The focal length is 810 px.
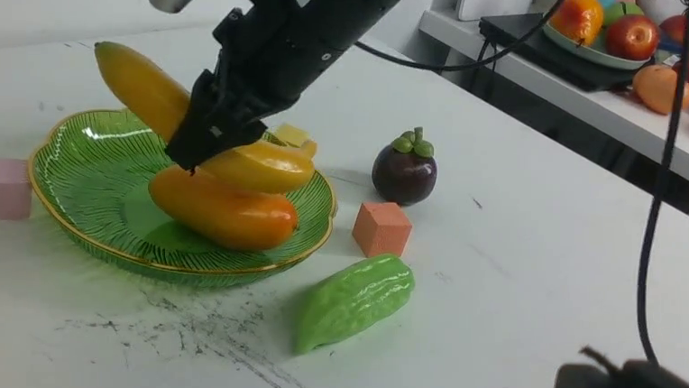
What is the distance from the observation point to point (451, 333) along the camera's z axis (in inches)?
26.08

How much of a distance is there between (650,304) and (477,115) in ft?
1.23

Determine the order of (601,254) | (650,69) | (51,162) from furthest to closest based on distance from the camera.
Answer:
(650,69), (601,254), (51,162)

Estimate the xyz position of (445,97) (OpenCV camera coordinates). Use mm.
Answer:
(133, -129, 1100)

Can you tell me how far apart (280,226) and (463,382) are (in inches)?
7.19

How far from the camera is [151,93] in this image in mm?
581

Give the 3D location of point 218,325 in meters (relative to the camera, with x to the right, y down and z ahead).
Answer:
(-0.093, 0.097, 0.593)

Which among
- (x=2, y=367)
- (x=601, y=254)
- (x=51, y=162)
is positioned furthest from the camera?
(x=601, y=254)

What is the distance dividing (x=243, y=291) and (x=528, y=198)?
15.69 inches

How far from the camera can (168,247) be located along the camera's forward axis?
2.076 feet

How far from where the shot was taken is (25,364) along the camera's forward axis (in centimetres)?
51.1

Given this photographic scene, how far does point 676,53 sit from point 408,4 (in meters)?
0.44

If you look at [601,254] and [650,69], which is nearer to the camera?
[601,254]

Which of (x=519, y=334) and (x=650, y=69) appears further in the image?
(x=650, y=69)

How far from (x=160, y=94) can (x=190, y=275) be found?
0.442 ft

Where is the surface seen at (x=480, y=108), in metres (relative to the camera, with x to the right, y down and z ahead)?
(0.179, -0.113, 1.097)

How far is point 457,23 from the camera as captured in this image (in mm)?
1402

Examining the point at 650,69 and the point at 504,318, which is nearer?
the point at 504,318

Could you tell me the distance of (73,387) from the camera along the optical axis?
508mm

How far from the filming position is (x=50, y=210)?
23.09 inches

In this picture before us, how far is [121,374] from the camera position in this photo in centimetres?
52.9

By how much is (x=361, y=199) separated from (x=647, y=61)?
71.6 cm

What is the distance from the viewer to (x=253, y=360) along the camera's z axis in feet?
1.88
